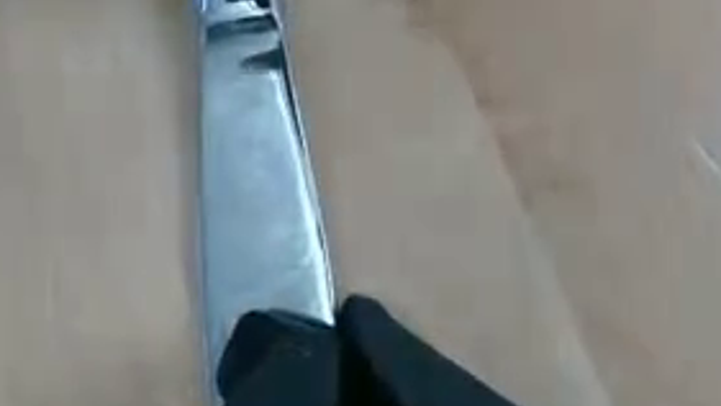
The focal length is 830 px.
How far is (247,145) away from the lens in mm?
97

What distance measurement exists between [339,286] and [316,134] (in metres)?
0.018

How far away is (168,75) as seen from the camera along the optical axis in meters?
0.099

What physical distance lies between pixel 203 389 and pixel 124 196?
2.5 cm

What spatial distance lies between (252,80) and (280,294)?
2.5 cm

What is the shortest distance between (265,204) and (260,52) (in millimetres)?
18

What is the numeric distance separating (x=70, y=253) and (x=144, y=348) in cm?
1.5

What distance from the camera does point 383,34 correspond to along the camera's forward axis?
9.6cm

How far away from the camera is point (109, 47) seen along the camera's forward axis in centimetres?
9.9

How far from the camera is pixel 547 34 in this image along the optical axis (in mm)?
94

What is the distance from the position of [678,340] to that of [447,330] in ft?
0.078

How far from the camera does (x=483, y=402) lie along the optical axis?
0.259ft

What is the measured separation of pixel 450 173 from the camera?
3.71 inches

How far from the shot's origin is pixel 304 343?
0.092 meters

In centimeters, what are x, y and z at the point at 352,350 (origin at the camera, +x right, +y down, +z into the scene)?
(-0.1, 1.6, 9.1)

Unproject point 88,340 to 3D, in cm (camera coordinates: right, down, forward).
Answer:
(-3.3, 1.6, 9.7)

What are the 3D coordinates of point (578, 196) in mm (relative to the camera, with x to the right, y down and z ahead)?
(23, -1, 93)

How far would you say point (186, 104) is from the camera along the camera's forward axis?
0.323ft
